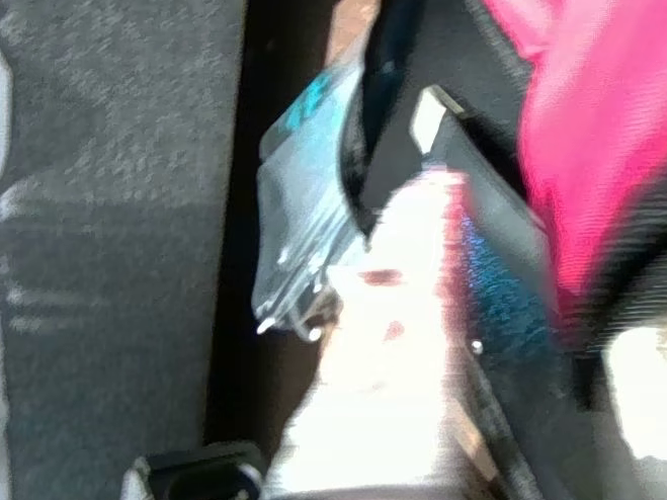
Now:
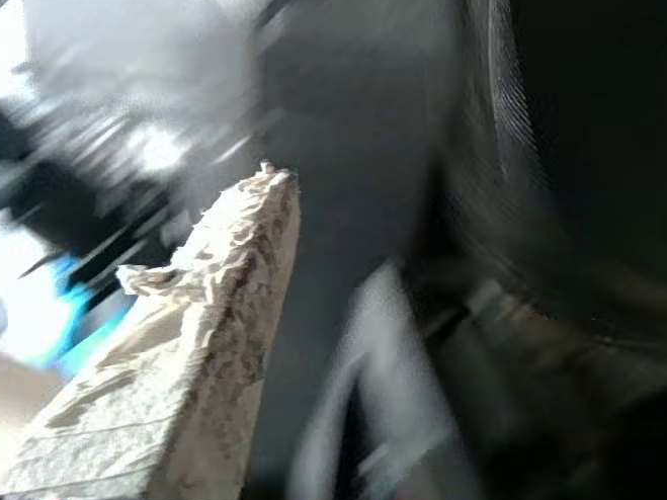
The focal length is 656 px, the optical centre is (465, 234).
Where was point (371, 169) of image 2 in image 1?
[142, 328]
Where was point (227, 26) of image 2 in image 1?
out of view
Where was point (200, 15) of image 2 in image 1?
out of view
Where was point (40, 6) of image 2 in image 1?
out of view
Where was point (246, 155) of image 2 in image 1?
out of view
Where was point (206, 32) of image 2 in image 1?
out of view
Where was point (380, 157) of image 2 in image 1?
[149, 314]
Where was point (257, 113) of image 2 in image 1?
out of view
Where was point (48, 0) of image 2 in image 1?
out of view
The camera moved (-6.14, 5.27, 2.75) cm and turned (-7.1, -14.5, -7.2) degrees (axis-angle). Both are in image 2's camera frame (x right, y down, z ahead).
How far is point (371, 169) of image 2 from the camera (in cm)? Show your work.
Same point in image 1: (142, 328)
Lens distortion: small
With the camera's turn undone = (142, 328) rotated by (7.1, 14.5, 7.2) degrees = (327, 214)
Disparity in y = 214 − 169 = 45 px
Pixels from centre = 214 − 234 = -20 px
Depth = (focal length × move down − pixels from centre × move ahead) ÷ disparity = (656 × 5.27 − (-20) × 2.75) ÷ 45 = (3457.12 − (-55)) ÷ 45 = 3512.12 ÷ 45 = 78.0 cm
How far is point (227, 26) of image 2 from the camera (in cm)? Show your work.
Same point in image 1: out of view, so can't triangulate
Estimated depth ≈ 63.0 cm
